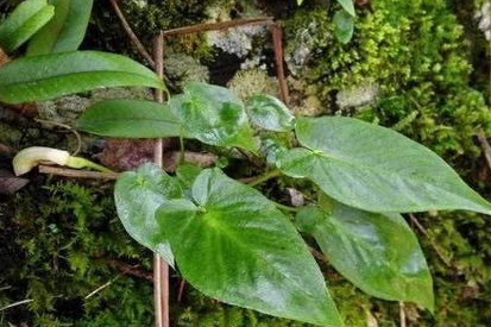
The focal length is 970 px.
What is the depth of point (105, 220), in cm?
43.4
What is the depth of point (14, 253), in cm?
41.5
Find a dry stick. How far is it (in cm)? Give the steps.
Location: (216, 26)
Opposite edges: (163, 33), (271, 19)
Apparent size = √((271 − 163)² + (33 − 19)²) = 109 px
Actual size ≈ 5.2 cm
Depth = focal length × actual size ÷ apparent size = 970 × 5.2 ÷ 109 = 46.3 cm
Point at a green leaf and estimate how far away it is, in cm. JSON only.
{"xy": [377, 169], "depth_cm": 40.7}
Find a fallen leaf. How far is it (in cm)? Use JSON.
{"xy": [0, 181], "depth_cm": 42.4}
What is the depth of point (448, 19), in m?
0.512
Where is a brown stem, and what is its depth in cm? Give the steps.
Location: (279, 63)
Opposite edges: (275, 24), (287, 105)
Apparent size = √((287 − 275)² + (105 − 24)²) = 82 px
Actual size ≈ 4.0 cm
Depth = focal length × actual size ÷ apparent size = 970 × 4.0 ÷ 82 = 47.3 cm
